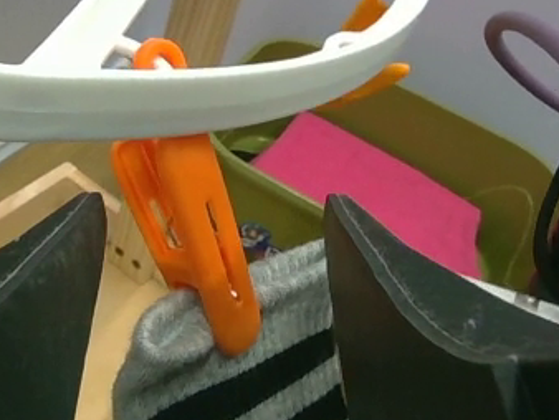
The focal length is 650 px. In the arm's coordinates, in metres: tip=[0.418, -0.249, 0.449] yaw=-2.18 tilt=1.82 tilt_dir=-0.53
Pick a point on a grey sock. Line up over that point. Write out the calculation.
Grey sock: at (237, 415)
Where the gripper would land: (184, 289)
Gap right in the picture ~ 0.022 m
Gap up in the picture ~ -0.018 m
Picture right, in the arm's axes = (cos(yaw), sin(yaw)) = (cos(-2.18), sin(-2.18)) = (-0.572, -0.820)
Picture up, in the arm's axes = (-sin(yaw), cos(yaw)) = (0.820, -0.572)
Move = gap right * picture right + gap up * picture up = 0.022 * (-0.572, -0.820) + (-0.018) * (0.820, -0.572) = (-0.027, -0.008) m
Goal = tip + move = (0.418, -0.249) + (-0.027, -0.008) = (0.391, -0.257) m
Length of the move = sqrt((-0.027)**2 + (-0.008)**2) = 0.028 m
Lined up already (within 0.02 m)? 0.028 >= 0.02, so no
